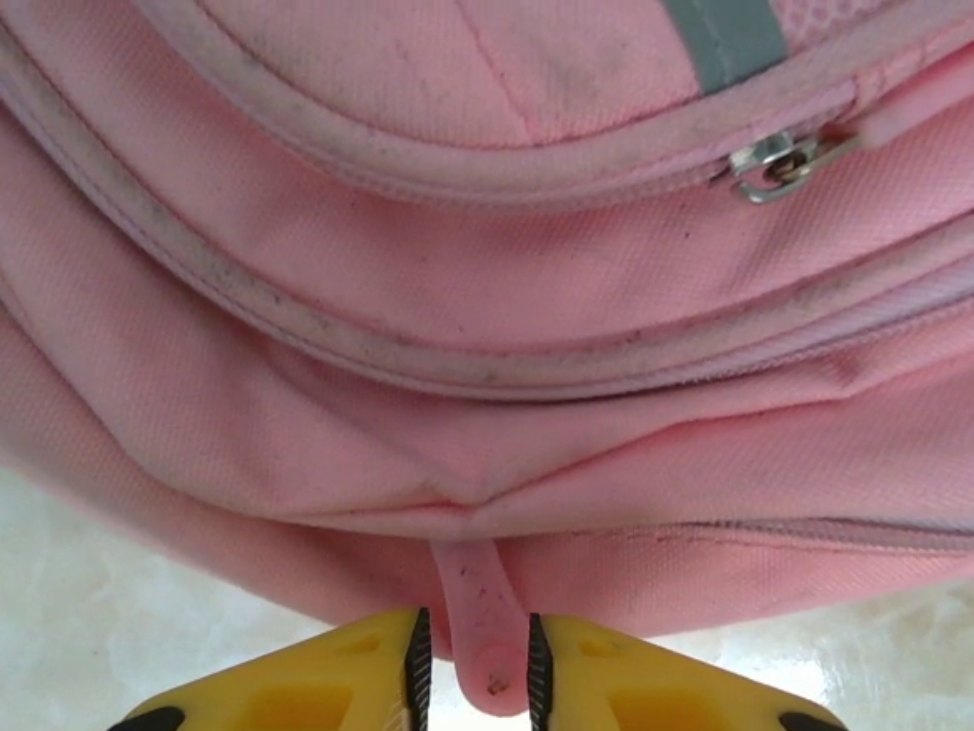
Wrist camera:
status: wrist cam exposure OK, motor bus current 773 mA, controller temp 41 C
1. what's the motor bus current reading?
773 mA
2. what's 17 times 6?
17 times 6 is 102.
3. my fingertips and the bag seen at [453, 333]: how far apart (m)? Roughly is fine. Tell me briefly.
About 0.04 meters.
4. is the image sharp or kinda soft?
It's a bit soft and grainy, but the main details are still readable.
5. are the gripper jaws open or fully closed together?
They're not fully closed together, there's a gap with the pink tab in it.
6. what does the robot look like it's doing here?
It looks like the gripper is lining up on a pink pull tab, maybe to work a zipper.
